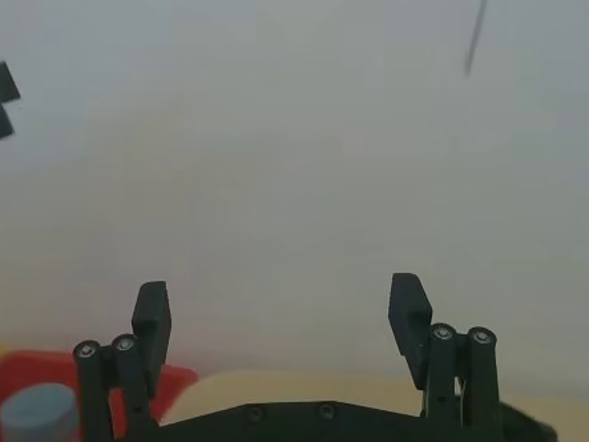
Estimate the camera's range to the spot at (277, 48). 15 inches
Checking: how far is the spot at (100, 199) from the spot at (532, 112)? 13 inches
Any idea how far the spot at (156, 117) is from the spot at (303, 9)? 6 inches
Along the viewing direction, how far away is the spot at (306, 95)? 15 inches
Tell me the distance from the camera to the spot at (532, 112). 14 inches
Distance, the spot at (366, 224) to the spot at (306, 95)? 4 inches
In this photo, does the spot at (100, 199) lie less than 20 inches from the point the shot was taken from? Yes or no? yes
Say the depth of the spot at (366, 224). 16 inches
